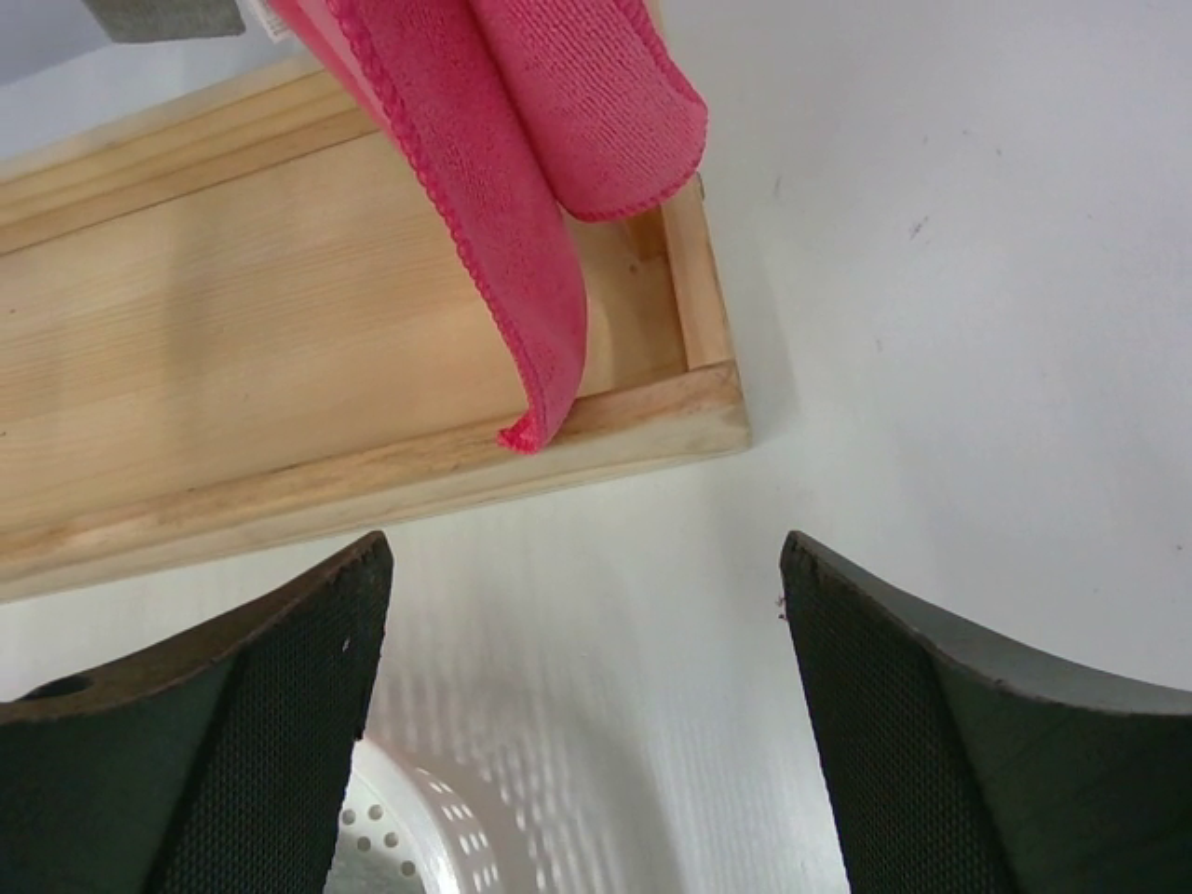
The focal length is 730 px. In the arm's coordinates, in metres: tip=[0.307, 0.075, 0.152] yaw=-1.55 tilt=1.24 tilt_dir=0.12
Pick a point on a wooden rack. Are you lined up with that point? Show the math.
Wooden rack: pixel (280, 373)
Spot straight below the gripper: (688, 628)
Offset right in the image ~ -0.195 m
Offset up in the image ~ 0.129 m
Image right, in the arm's axes = (cos(yaw), sin(yaw)) = (cos(-1.55), sin(-1.55)) = (0.021, -1.000)
Image up, in the arm's axes = (-sin(yaw), cos(yaw)) = (1.000, 0.021)
Move = offset right * image right + offset up * image up = -0.195 * (0.021, -1.000) + 0.129 * (1.000, 0.021) = (0.125, 0.198) m
Target = tip + move = (0.307, 0.075) + (0.125, 0.198) = (0.432, 0.273) m
Length of the move = sqrt(0.125**2 + 0.198**2) = 0.234 m
Lined up (within 0.02 m)? 0.234 >= 0.02, so no
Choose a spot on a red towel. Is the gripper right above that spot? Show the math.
Red towel: pixel (541, 131)
Spot straight below the gripper: (688, 628)
Offset right in the image ~ -0.006 m
Offset up in the image ~ 0.097 m
Image right, in the arm's axes = (cos(yaw), sin(yaw)) = (cos(-1.55), sin(-1.55)) = (0.021, -1.000)
Image up, in the arm's axes = (-sin(yaw), cos(yaw)) = (1.000, 0.021)
Move = offset right * image right + offset up * image up = -0.006 * (0.021, -1.000) + 0.097 * (1.000, 0.021) = (0.097, 0.008) m
Target = tip + move = (0.307, 0.075) + (0.097, 0.008) = (0.404, 0.083) m
Length of the move = sqrt(0.097**2 + 0.008**2) = 0.097 m
Lined up (within 0.02 m)? 0.097 >= 0.02, so no
